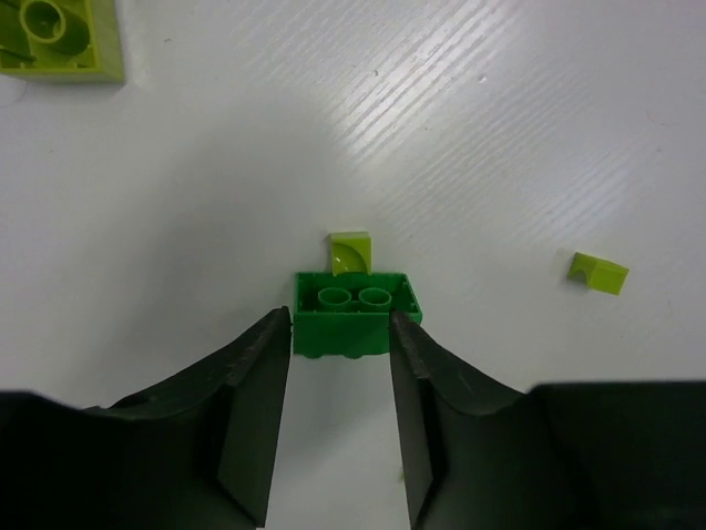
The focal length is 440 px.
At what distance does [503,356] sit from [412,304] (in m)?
0.070

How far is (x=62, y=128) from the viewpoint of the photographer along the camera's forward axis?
163 millimetres

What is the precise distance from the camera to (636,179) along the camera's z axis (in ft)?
0.619

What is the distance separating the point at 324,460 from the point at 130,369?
0.099 meters

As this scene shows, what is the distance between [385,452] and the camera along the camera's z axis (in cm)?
21.2

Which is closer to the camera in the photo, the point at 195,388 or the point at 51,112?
the point at 195,388

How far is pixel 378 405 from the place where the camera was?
20.5cm

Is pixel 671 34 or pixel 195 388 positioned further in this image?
pixel 671 34

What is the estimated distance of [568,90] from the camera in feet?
0.580

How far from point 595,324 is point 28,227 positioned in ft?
0.821

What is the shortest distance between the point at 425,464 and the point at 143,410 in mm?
44

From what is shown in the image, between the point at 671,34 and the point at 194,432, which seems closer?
the point at 194,432

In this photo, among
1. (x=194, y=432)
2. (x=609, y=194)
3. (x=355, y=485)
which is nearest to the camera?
(x=194, y=432)

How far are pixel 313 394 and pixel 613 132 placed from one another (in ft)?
0.574

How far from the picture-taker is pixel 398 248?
0.613ft

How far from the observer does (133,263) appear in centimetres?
17.8

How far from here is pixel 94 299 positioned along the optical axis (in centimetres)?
18.1

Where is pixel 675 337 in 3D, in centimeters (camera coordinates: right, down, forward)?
(16.0, 3.6, 21.1)

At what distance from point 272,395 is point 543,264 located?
139 mm

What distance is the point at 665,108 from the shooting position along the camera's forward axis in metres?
0.182

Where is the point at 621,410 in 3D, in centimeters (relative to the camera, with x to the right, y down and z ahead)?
(2.1, 1.1, 3.3)

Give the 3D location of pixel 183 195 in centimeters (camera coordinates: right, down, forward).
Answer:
(-6.8, -2.8, 17.4)

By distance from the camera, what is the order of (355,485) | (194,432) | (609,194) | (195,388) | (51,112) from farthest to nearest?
(355,485), (609,194), (51,112), (195,388), (194,432)
